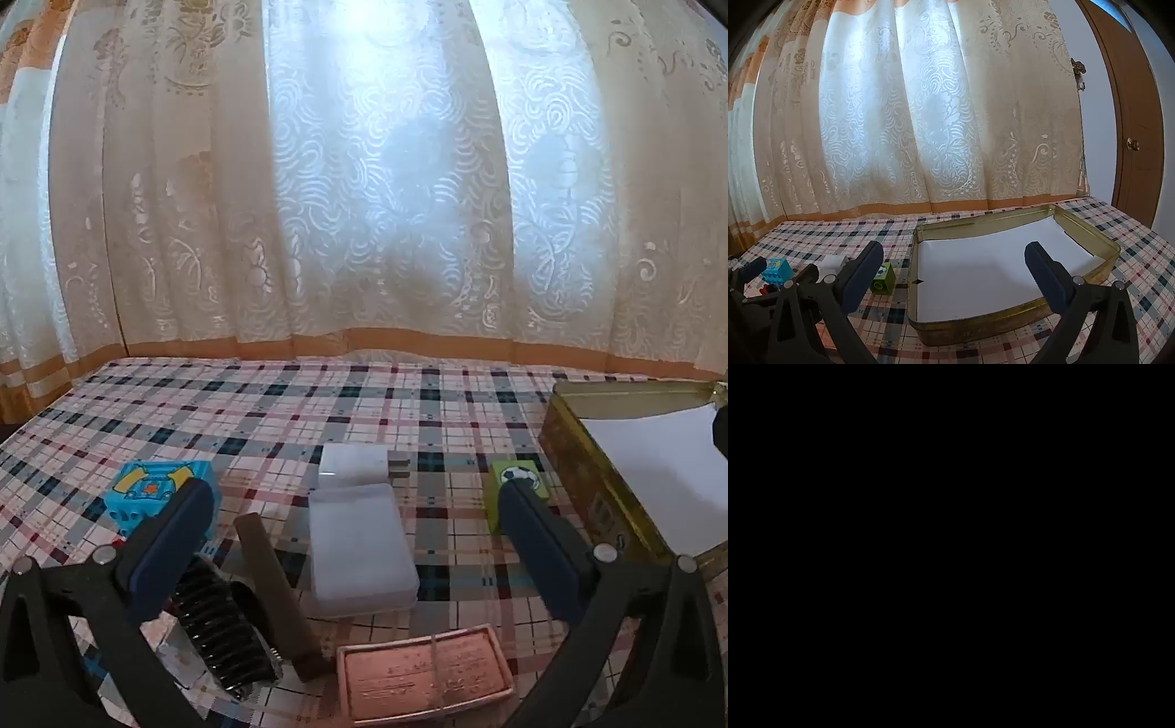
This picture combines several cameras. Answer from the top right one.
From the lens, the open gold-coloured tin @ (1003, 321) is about 12.1 cm away.
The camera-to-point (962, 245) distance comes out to 29.9 cm.
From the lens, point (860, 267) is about 7.2 cm away.
